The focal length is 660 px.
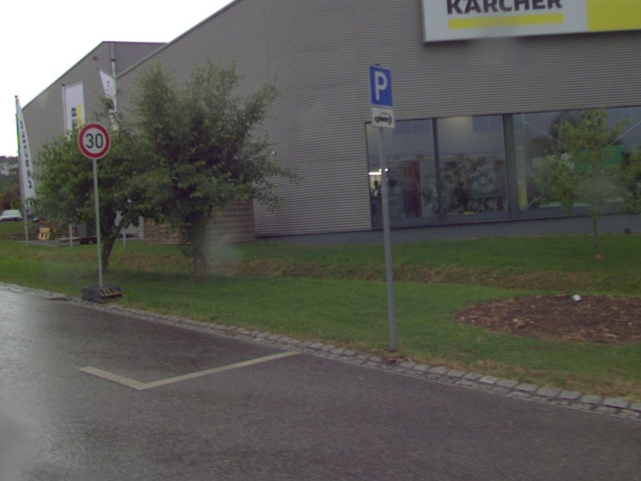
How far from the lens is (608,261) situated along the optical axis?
49.0ft

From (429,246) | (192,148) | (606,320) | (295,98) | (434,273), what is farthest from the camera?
(295,98)

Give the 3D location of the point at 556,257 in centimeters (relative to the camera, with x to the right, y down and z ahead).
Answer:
(543, 38, 1554)

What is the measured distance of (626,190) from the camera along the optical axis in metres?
14.2

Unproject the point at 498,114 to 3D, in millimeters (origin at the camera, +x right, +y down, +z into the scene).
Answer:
(5161, -3595, 19269)

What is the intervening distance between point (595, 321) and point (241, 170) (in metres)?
7.21

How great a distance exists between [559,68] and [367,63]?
1461cm

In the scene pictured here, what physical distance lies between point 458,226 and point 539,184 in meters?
4.37

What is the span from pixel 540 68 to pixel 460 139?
12.5 m

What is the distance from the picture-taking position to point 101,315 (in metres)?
10.4

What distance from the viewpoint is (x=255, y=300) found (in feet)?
34.5

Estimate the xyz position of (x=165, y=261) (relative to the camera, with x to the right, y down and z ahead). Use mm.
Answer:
(-4346, 560, 18184)

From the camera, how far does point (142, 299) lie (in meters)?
10.8

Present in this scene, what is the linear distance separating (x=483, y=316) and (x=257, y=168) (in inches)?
242

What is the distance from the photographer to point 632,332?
7753 mm

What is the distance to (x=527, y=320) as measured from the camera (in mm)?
8350

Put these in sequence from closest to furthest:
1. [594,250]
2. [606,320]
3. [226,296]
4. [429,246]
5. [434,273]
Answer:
[606,320] → [226,296] → [434,273] → [594,250] → [429,246]

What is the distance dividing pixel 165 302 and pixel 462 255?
8158 millimetres

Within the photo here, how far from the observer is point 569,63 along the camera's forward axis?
19537 mm

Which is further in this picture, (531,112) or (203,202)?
(531,112)

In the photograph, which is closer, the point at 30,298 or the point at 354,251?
the point at 30,298

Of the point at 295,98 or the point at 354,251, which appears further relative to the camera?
the point at 295,98

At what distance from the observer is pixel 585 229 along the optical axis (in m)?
19.7
